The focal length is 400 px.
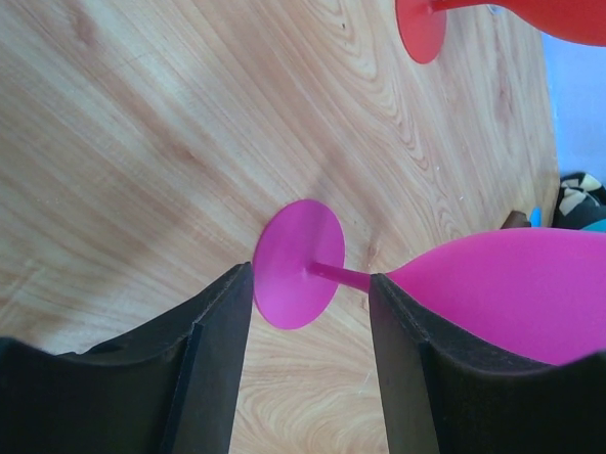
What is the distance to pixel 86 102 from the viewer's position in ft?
0.45

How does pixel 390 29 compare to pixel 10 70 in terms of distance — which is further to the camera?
pixel 390 29

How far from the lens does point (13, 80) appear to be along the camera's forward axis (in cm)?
12.2

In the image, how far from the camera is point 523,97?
492 mm

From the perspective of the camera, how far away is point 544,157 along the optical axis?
609 mm

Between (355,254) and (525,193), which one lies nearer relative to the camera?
(355,254)

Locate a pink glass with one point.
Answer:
[509,289]

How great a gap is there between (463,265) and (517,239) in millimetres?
21

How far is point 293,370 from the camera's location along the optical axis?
0.24 metres

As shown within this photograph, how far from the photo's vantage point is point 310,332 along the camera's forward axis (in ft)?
0.80

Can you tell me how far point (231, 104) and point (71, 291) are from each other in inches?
3.95

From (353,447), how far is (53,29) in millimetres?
314

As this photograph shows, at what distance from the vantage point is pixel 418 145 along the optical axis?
0.31 m

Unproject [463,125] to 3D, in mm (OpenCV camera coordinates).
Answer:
(150, -95, 369)

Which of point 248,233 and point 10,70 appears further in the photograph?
point 248,233

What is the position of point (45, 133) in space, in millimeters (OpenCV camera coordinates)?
(-83, -30, 130)

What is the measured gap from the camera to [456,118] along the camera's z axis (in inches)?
13.99

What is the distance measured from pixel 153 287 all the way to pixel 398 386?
4.35 inches
